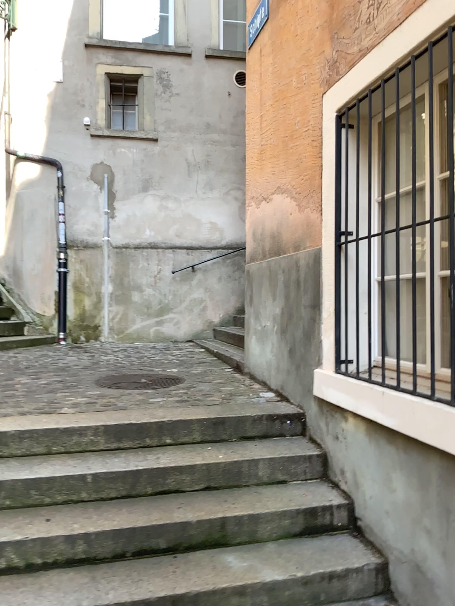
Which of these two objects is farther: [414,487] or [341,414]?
[341,414]

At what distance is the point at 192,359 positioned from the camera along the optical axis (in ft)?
16.0

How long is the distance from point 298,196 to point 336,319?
0.87 meters

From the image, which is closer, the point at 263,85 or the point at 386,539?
the point at 386,539

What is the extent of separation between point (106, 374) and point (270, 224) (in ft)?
5.94

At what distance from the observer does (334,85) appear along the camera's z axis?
2.70 meters

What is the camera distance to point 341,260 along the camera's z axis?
279cm

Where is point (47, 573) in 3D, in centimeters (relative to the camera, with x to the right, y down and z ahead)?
(-77, 116, 216)

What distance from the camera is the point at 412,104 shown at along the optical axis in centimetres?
236

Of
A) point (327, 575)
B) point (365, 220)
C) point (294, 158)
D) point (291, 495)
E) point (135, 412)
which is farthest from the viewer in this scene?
point (294, 158)

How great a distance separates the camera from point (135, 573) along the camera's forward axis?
217 centimetres

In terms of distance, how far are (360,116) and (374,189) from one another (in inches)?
16.2

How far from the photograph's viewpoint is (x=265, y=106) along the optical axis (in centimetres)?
387

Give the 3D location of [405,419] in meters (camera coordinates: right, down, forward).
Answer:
(0.72, 0.48, 2.07)

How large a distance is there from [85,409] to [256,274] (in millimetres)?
1702

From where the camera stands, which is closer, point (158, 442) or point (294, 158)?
point (158, 442)

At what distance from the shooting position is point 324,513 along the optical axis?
253cm

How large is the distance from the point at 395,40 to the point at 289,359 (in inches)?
76.1

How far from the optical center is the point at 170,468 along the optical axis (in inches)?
105

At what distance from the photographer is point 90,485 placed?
255cm

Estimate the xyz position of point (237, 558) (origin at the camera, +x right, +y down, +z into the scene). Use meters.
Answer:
(0.04, 1.16, 2.27)

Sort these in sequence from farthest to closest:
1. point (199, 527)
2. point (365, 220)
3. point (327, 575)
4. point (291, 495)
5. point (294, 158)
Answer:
point (294, 158)
point (365, 220)
point (291, 495)
point (199, 527)
point (327, 575)

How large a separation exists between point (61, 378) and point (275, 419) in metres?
1.82
